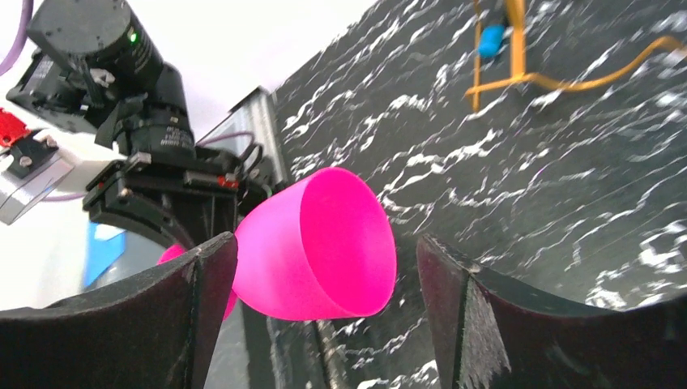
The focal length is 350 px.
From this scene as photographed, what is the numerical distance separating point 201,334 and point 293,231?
6.7cm

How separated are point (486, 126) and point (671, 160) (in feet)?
0.556

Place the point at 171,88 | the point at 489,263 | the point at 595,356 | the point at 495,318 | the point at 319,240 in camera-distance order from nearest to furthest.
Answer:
the point at 595,356
the point at 495,318
the point at 319,240
the point at 171,88
the point at 489,263

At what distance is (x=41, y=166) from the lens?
20.4cm

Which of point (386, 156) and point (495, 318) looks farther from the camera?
point (386, 156)

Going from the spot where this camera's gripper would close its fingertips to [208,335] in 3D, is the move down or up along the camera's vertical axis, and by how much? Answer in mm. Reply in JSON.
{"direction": "down", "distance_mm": 28}

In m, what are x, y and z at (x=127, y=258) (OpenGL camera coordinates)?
(-0.500, -0.140, -0.805)

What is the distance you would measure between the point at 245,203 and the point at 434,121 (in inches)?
11.76

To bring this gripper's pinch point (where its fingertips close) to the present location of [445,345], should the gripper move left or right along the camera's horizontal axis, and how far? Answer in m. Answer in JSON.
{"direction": "right", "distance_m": 0.040}

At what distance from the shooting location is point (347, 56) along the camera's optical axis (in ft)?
2.041

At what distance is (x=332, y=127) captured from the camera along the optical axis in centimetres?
57.2

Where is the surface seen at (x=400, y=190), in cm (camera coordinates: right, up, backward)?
(7.2, 1.0, -44.9)

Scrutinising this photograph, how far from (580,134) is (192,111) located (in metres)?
0.708

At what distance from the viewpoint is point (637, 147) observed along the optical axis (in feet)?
1.046

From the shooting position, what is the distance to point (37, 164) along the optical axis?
203mm

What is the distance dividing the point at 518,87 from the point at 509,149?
3.23 inches

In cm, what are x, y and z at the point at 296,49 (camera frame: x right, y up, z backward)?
(-9.4, 29.8, -70.1)

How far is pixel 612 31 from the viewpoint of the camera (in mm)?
372

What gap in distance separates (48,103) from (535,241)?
0.449 meters

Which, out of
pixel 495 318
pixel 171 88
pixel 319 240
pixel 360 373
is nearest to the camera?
pixel 495 318

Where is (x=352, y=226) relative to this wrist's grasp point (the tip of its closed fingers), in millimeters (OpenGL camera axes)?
(13, 0, -71)

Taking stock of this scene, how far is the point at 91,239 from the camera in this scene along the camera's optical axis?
3.126 feet

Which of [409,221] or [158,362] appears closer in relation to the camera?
[158,362]

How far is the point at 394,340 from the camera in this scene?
0.378m

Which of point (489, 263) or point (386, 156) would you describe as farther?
point (386, 156)

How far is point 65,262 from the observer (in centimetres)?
101.2

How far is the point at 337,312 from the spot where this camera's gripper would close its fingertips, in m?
0.048
